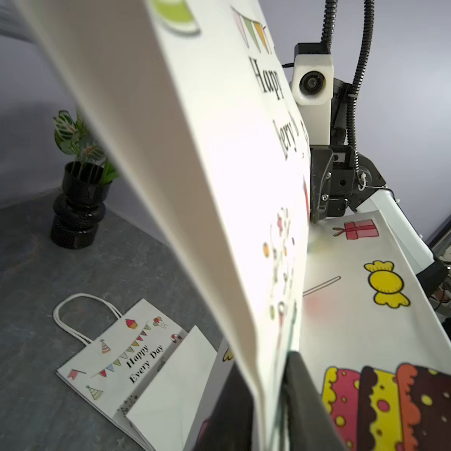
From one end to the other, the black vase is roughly 19.4 cm.
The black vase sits 57.7 cm from the camera.
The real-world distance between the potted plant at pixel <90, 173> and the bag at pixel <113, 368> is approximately 39.1 cm.
